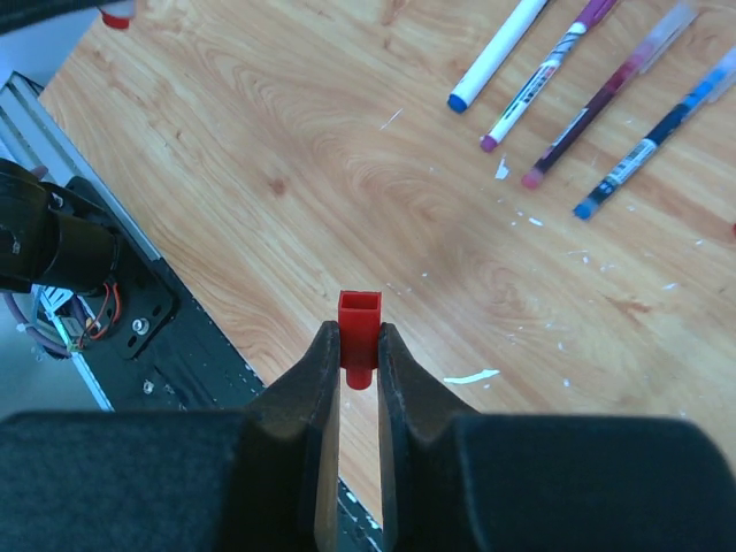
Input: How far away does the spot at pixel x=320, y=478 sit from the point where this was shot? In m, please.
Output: Around 0.068 m
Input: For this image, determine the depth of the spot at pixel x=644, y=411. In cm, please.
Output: Around 24.4 cm
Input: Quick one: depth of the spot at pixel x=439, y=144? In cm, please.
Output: Around 31.8 cm
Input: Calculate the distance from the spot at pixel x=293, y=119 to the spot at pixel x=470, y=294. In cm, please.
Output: Around 20.7 cm
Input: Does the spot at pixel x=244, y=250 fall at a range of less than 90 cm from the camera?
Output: Yes
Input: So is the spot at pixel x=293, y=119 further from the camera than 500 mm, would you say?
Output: No
